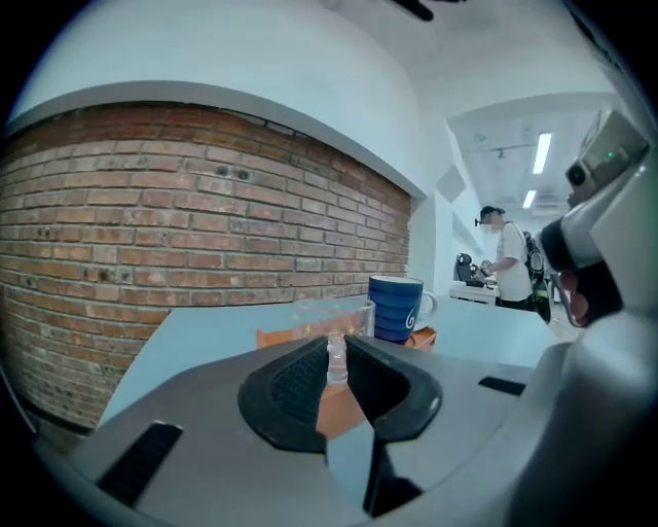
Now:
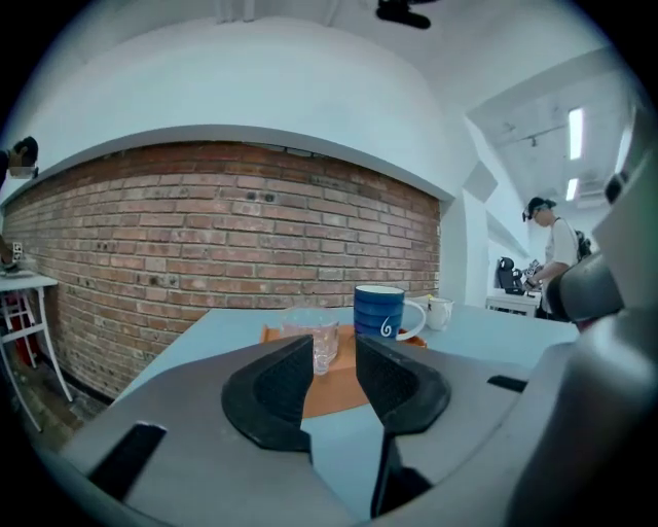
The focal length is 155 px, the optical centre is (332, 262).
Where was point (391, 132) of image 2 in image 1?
[377, 124]
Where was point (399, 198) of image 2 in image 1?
[376, 190]
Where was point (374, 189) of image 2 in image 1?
[354, 179]
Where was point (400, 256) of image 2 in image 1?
[375, 248]
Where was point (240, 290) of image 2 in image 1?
[206, 284]
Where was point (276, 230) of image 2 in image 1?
[249, 212]
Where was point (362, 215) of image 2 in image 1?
[341, 204]
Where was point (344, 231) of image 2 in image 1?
[324, 219]
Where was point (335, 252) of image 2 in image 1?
[314, 241]
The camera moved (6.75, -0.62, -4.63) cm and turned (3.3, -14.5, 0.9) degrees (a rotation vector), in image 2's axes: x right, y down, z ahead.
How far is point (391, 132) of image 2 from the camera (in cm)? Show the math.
Same point in image 1: (377, 124)
Lens distortion: too large to triangulate
Estimated depth: about 61.4 cm
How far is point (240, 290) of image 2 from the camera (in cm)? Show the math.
Same point in image 1: (206, 284)
Lens distortion: too large to triangulate
Estimated depth: about 52.4 cm
